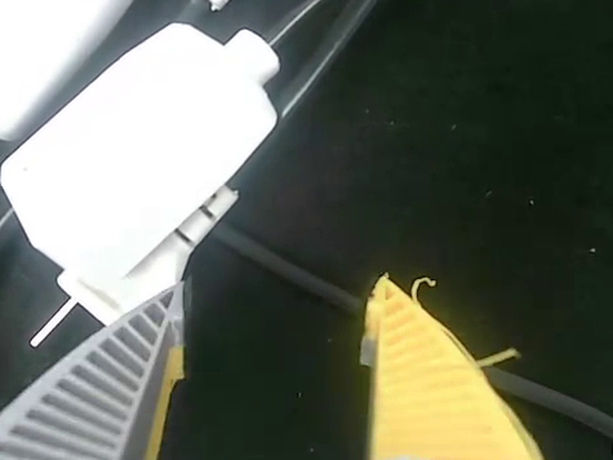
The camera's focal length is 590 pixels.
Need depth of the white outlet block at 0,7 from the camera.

10.2 cm

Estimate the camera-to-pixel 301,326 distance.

13.6 cm

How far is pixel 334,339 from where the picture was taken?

13.8 cm

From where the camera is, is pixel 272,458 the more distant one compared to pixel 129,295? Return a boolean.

true

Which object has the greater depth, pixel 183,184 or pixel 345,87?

pixel 345,87

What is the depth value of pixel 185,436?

13.3 cm

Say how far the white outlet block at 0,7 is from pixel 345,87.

7.2 cm

